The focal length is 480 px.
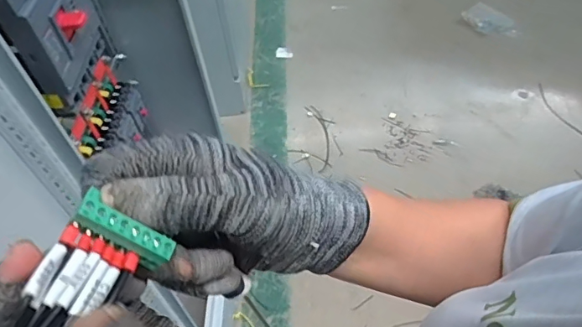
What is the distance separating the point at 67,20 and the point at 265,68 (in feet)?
4.496

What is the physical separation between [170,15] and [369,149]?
34.69 inches

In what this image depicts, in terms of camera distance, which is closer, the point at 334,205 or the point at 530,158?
the point at 334,205

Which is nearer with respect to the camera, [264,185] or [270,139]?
[264,185]

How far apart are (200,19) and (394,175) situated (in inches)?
33.63

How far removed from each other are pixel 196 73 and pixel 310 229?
1.156 meters

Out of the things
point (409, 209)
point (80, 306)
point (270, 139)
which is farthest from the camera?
point (270, 139)

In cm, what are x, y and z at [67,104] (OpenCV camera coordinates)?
(-37.0, -9.8, 84.5)

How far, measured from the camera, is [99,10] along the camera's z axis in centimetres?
118.0

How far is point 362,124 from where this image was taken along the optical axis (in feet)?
6.098

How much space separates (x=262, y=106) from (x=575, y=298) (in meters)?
1.796

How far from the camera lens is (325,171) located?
1.762 m

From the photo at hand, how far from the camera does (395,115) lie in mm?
1873

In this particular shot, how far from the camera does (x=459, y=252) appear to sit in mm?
320

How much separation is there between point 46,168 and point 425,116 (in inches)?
61.10

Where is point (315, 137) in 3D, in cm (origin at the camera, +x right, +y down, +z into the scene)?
(10.0, -9.8, 185.9)

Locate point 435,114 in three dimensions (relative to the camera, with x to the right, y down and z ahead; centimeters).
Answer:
(56.5, -19.1, 183.0)

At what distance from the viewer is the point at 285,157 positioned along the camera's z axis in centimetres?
185.2

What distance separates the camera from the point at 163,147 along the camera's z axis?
0.233 meters

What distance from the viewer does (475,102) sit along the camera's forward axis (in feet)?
6.094

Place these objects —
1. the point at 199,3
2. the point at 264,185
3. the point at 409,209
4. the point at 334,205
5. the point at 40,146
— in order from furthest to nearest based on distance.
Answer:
the point at 199,3 → the point at 40,146 → the point at 409,209 → the point at 334,205 → the point at 264,185

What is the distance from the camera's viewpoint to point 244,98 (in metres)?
1.907

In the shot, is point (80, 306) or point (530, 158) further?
point (530, 158)
